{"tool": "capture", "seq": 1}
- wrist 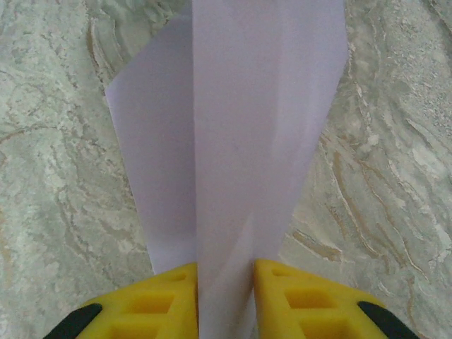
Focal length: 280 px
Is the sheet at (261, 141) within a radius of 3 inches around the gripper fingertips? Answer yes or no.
yes
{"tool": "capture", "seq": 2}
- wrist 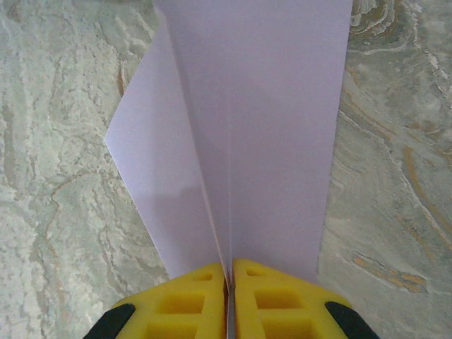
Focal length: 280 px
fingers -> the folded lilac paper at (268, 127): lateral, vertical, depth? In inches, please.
0.7 inches to the right / 1.5 inches up / 1.7 inches forward
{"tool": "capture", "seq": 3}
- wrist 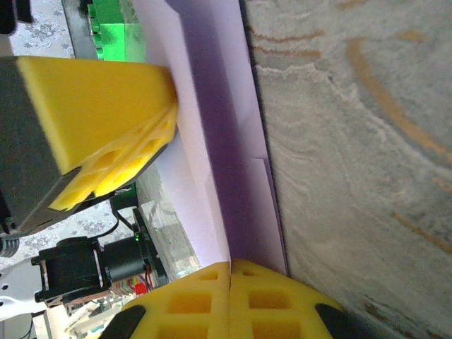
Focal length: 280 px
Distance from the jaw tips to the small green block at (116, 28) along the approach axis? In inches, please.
around 7.4 inches
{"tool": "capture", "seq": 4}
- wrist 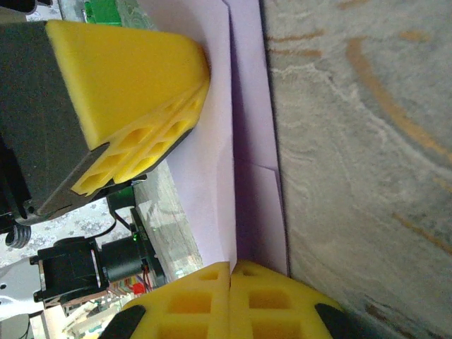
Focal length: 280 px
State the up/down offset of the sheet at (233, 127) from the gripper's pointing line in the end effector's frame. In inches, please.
1.9 inches up
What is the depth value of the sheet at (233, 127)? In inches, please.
around 3.3 inches
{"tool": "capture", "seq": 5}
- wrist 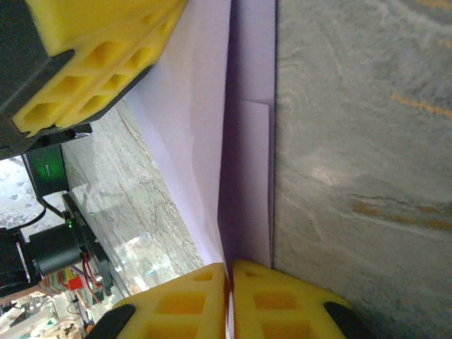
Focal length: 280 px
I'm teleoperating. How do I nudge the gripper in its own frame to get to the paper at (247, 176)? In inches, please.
0.2 inches to the right / 1.5 inches up / 0.0 inches back
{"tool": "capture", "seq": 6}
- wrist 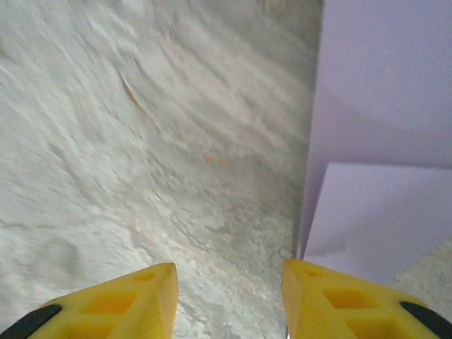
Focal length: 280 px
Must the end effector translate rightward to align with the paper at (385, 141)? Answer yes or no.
yes
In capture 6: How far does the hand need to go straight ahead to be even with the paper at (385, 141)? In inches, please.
around 2.0 inches
